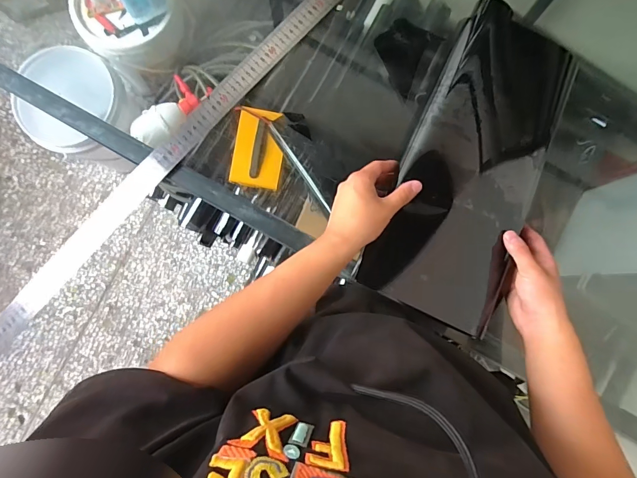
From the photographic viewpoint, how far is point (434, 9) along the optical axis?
1.12 m

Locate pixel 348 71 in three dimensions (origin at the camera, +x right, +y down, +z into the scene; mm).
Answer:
(95, -529, 1168)

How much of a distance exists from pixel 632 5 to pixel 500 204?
31.51 inches

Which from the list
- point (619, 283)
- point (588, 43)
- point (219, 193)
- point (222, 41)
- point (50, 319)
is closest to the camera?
point (219, 193)

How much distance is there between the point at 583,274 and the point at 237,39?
1.18m

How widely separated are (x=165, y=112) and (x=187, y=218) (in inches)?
12.61

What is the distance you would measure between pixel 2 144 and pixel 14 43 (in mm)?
358

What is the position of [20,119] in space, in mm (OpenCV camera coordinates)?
(-818, -328, 1017)

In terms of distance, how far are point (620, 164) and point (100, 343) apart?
2059 mm

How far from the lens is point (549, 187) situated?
1224 mm

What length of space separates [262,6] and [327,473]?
4.349 ft

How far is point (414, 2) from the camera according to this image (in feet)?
3.90

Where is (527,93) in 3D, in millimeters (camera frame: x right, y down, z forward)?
(380, -263, 671)

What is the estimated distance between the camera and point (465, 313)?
449 mm

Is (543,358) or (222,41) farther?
(222,41)

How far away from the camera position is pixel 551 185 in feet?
4.01

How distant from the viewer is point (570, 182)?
3.975 ft

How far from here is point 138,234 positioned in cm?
135.3

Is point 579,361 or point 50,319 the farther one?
point 50,319

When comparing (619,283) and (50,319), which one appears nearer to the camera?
(619,283)

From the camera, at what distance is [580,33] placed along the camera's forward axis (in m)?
0.98

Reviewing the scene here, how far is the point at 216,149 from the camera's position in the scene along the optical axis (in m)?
1.08

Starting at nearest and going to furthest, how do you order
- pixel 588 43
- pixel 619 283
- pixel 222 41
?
pixel 619 283, pixel 588 43, pixel 222 41
